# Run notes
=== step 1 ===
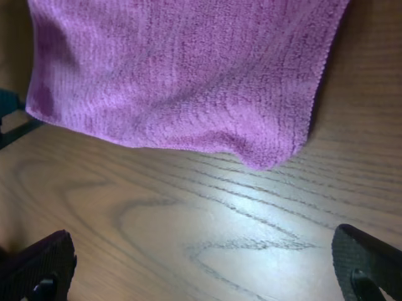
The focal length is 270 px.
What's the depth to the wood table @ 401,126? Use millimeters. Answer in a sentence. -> The estimated depth of the wood table @ 401,126 from the camera is 145 mm.
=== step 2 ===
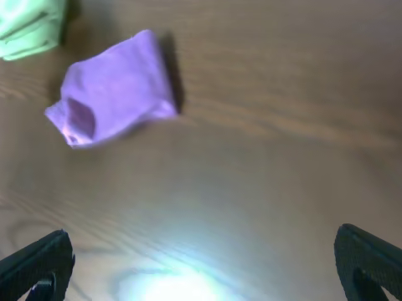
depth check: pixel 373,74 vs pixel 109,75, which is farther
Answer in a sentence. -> Of pixel 373,74 and pixel 109,75, the one sitting further away is pixel 109,75.
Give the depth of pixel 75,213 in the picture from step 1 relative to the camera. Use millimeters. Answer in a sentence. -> By my estimate, pixel 75,213 in the picture from step 1 is 324 mm from the camera.
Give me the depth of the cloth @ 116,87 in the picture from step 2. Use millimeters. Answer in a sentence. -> The scene depth at the cloth @ 116,87 in the picture from step 2 is 352 mm.
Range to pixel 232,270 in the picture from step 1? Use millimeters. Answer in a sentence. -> By my estimate, pixel 232,270 in the picture from step 1 is 218 mm from the camera.
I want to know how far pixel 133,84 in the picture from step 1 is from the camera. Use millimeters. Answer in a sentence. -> The depth of pixel 133,84 in the picture from step 1 is 230 mm.
